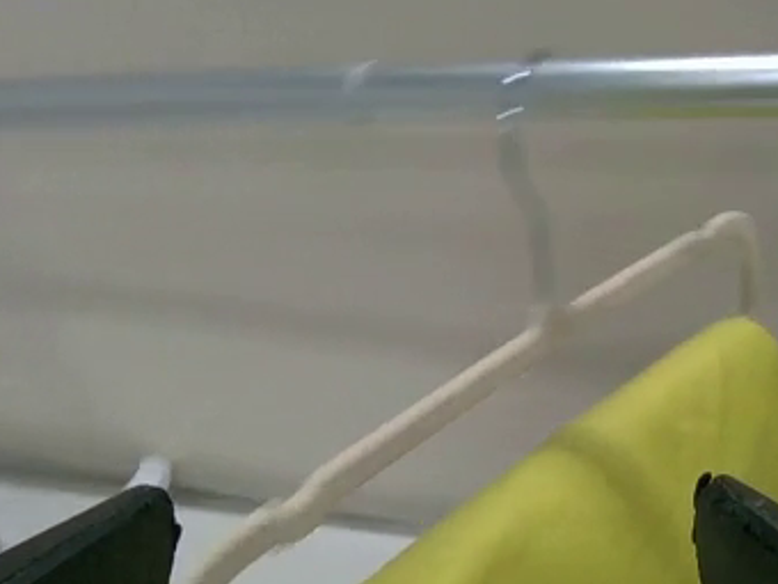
Query: Which way, and how far, should the hand shift sideways to be centered on the metal hook at 513,161?
Options: right: 1.5 inches | left: 1.5 inches
Result: right: 1.5 inches
Query: How far ahead along the tool axis is the metal hook at 513,161 from the TCP?
Options: 8.0 inches | 2.2 inches | 4.2 inches | 15.1 inches
Result: 15.1 inches
